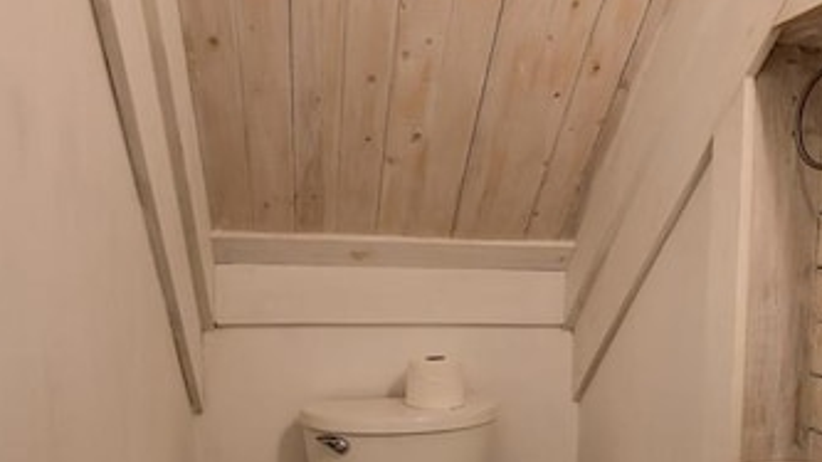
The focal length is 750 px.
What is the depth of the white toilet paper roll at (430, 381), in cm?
192.8
